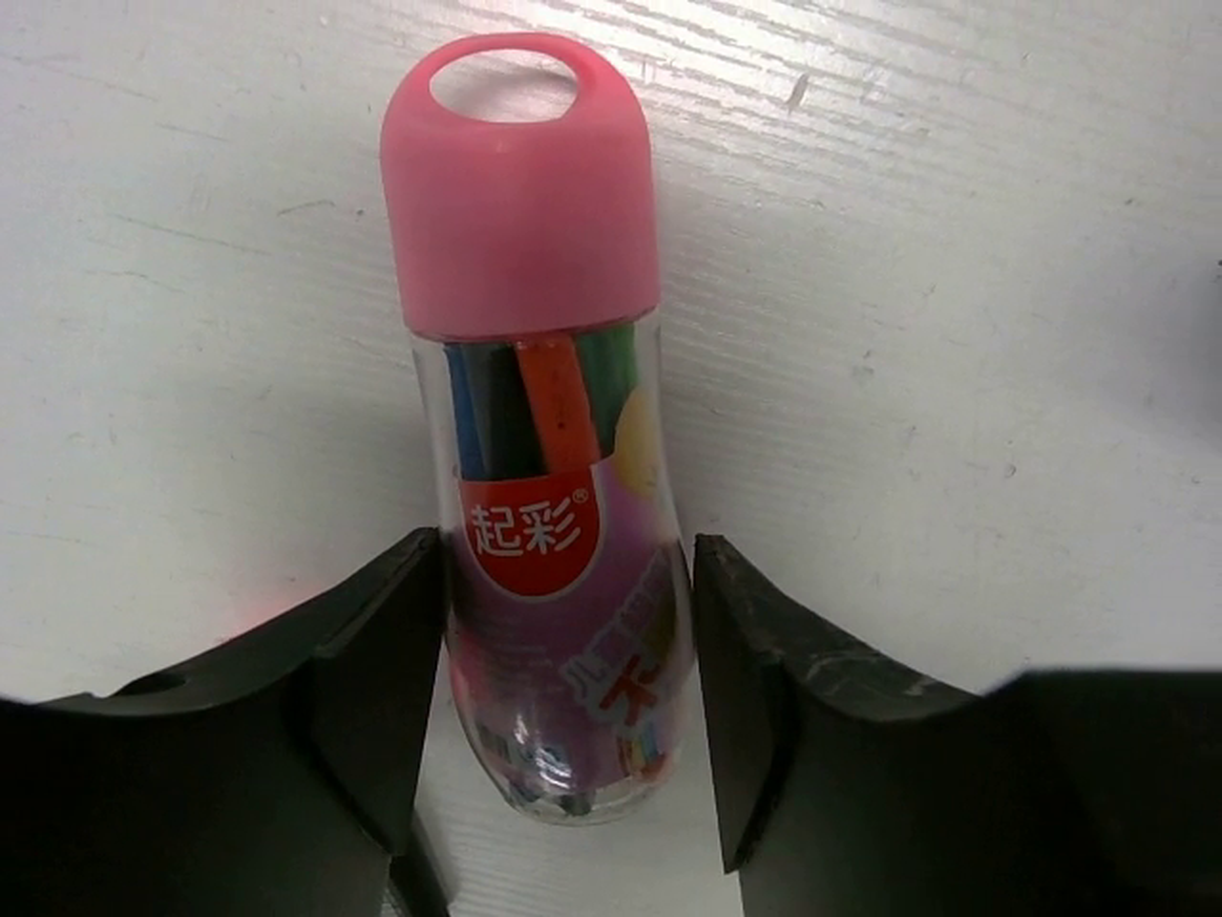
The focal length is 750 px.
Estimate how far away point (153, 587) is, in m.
0.174
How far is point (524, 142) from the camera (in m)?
0.107
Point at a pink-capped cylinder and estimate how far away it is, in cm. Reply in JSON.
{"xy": [524, 237], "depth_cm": 11.0}
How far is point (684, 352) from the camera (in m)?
0.152
